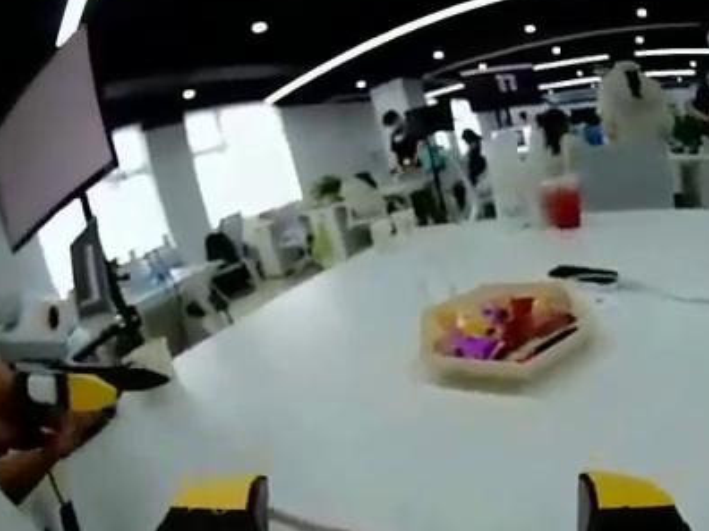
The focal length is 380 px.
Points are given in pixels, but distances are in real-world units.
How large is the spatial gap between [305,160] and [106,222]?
3271 millimetres

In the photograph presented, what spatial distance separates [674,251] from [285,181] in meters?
5.748

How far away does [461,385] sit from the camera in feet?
1.174

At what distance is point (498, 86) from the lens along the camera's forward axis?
2.592m

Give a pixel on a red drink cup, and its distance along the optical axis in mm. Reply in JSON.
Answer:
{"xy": [563, 201], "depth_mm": 770}

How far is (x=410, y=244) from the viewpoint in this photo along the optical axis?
1.073 meters

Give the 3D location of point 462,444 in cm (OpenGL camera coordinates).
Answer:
(8.5, -14.7, -27.7)

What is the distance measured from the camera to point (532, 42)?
4.699 metres

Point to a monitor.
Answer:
[54, 158]

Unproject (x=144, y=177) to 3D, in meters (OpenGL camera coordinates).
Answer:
(-2.798, 1.185, -4.357)

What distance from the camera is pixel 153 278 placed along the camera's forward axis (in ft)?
7.439

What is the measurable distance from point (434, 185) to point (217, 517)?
417.2cm

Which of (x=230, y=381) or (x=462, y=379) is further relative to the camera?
(x=230, y=381)

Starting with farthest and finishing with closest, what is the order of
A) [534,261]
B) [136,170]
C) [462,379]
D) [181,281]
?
[136,170] > [181,281] > [534,261] > [462,379]

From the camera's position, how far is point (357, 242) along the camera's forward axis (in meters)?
4.180

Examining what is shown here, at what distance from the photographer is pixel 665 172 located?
1036 millimetres

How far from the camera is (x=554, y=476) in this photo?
0.208m

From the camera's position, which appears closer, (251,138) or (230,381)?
(230,381)

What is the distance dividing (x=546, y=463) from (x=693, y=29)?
682.2 cm
